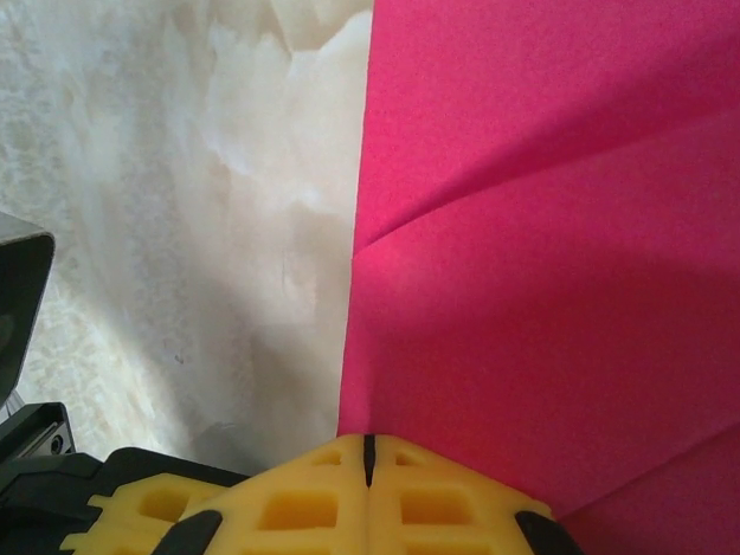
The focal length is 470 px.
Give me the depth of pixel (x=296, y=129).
9.2 centimetres.

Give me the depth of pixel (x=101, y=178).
17.2 centimetres.

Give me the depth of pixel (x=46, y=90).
19.4 centimetres.

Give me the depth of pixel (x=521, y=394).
6.8 centimetres.

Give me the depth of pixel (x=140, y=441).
20.9 centimetres.

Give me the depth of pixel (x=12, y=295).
9.2 centimetres.

